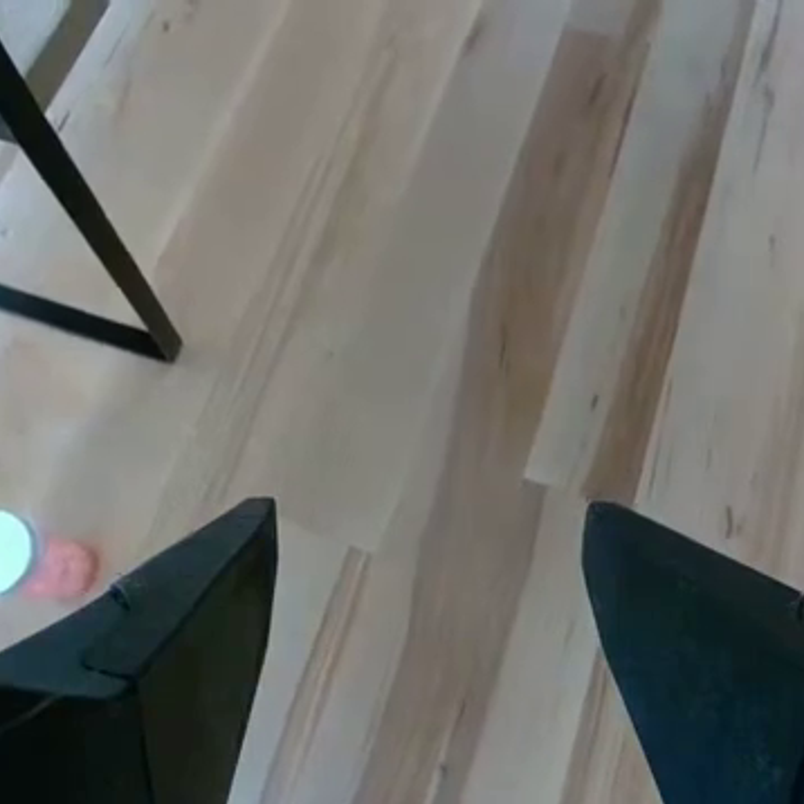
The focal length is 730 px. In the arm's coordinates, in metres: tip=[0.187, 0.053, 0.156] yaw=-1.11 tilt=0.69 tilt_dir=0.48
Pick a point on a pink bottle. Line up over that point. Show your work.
Pink bottle: pixel (3, 558)
Going straight down, the gripper lands at: (412, 616)
Offset right in the picture ≈ -0.160 m
Offset up in the picture ≈ 0.021 m
Picture right, in the arm's axes = (cos(yaw), sin(yaw)) = (cos(-1.11), sin(-1.11)) = (0.445, -0.896)
Picture up, in the arm's axes = (-sin(yaw), cos(yaw)) = (0.896, 0.445)
Move = offset right × picture right + offset up × picture up = -0.160 × (0.445, -0.896) + 0.021 × (0.896, 0.445) = (-0.052, 0.153) m
Target = tip + move = (0.187, 0.053) + (-0.052, 0.153) = (0.135, 0.206) m
Distance to move = √((-0.052)² + 0.153²) = 0.162 m
Lined up before moving (within 0.02 m)? 0.162 ≥ 0.02, so no
